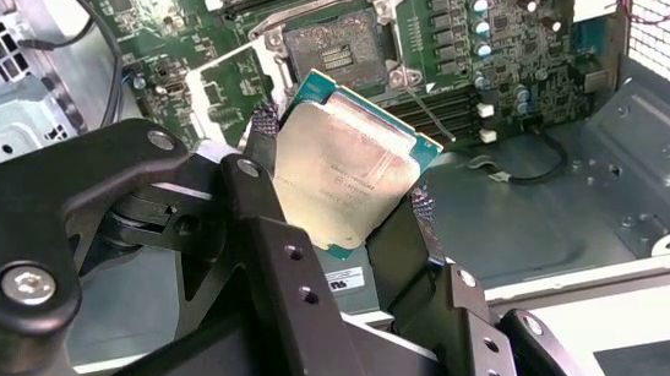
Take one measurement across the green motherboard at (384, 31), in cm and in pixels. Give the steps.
True size ≈ 30.4 cm
Endpoints: (116, 31), (600, 31)
Size in pixels = 600 - 116 = 484 px
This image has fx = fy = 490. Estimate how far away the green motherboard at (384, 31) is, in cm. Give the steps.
Distance from the camera = focal length · true size / size in pixels = 490 · 30.4 / 484 = 30.8 cm
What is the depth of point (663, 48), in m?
0.245
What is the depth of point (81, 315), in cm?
32.9
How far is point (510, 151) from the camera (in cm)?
33.8
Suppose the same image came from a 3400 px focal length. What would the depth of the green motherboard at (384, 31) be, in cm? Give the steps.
Distance from the camera = focal length · true size / size in pixels = 3400 · 30.4 / 484 = 213.6 cm
